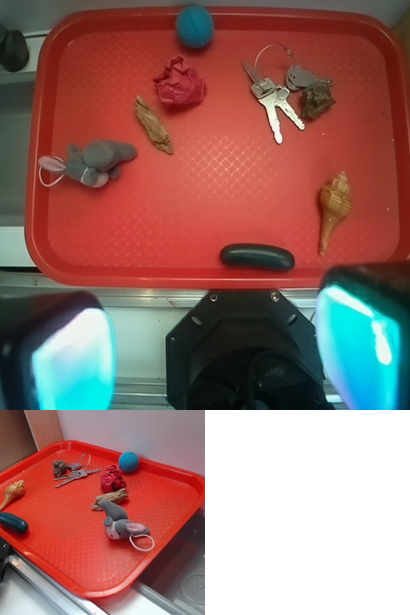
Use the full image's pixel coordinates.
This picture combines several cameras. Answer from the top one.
- Does the crumpled red wad @ <178, 84> measure less than 10 centimeters from side to side?
- yep
- In three-dimensional space, how far apart are the crumpled red wad @ <178, 84> and the gray animal @ <90, 162>?
- about 11.0 centimeters
